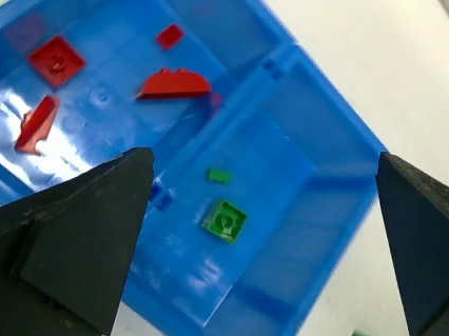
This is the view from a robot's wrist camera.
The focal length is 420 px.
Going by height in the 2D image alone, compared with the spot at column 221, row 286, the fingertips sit higher.
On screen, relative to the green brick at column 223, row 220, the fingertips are higher.
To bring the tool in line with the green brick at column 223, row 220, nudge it left.
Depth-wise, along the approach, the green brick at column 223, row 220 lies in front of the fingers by 9.2cm.
